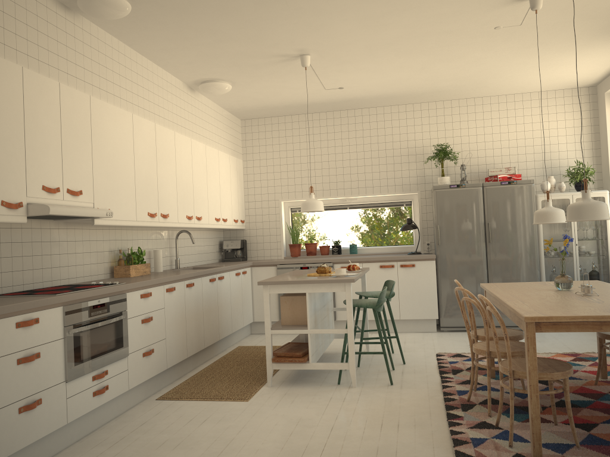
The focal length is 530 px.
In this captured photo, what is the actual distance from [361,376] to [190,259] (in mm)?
2726

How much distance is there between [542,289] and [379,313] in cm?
138

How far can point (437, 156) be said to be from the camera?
6.40m

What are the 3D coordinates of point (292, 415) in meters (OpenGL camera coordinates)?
(-0.09, -1.30, -3.59)

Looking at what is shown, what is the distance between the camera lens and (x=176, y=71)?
520 centimetres

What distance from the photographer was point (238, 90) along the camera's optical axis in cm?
593

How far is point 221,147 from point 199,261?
1444mm

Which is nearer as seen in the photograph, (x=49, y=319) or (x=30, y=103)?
(x=49, y=319)

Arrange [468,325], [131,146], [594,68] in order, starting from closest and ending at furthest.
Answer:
[468,325] < [131,146] < [594,68]

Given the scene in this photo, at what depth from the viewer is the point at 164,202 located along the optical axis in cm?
498

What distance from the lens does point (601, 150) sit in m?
6.44

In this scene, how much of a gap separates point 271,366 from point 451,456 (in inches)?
71.8

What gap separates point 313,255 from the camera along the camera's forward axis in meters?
7.15

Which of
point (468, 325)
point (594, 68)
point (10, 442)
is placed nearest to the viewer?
point (10, 442)

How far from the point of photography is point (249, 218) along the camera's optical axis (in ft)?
24.1

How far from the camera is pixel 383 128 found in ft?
22.9

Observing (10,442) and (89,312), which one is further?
(89,312)

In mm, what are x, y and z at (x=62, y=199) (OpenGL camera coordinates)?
(-1617, 167, -3527)

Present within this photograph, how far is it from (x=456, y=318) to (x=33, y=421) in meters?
4.72

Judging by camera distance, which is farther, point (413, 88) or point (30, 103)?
point (413, 88)

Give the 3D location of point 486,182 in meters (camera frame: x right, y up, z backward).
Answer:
(2.15, 0.50, -6.23)

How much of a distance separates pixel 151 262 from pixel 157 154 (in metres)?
1.15

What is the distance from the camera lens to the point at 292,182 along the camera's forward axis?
7225mm
